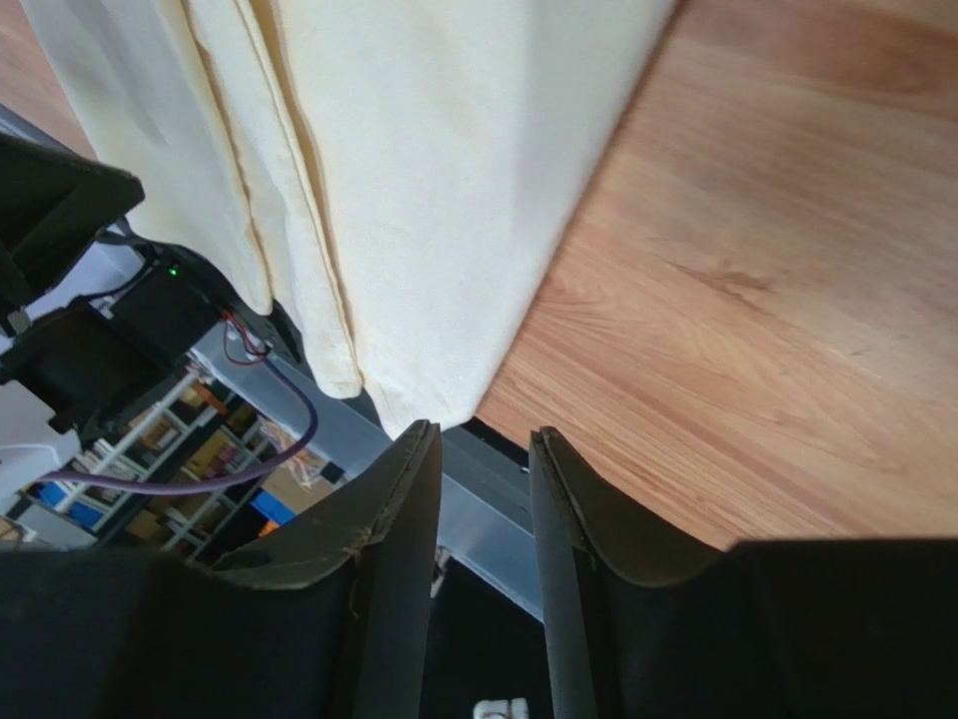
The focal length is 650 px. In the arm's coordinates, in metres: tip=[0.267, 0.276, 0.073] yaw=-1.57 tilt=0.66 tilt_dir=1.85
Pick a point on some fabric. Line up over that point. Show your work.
Fabric: pixel (360, 141)
Where the gripper would land: (620, 260)
Error right in the image ~ -0.095 m
Error up in the image ~ -0.007 m, ignoring height (the point only appears above the landing spot because of the viewpoint)
Image right, in the arm's axes = (cos(yaw), sin(yaw)) = (cos(-1.57), sin(-1.57)) = (0.001, -1.000)
Image up, in the arm's axes = (-sin(yaw), cos(yaw)) = (1.000, 0.001)
Move = error right * image right + error up * image up = -0.095 * (0.001, -1.000) + (-0.007) * (1.000, 0.001) = (-0.007, 0.095) m
Target = tip + move = (0.267, 0.276) + (-0.007, 0.095) = (0.260, 0.371) m
Length of the move = sqrt((-0.007)**2 + 0.095**2) = 0.095 m
Lined up before moving (within 0.02 m)? 0.095 >= 0.02, so no
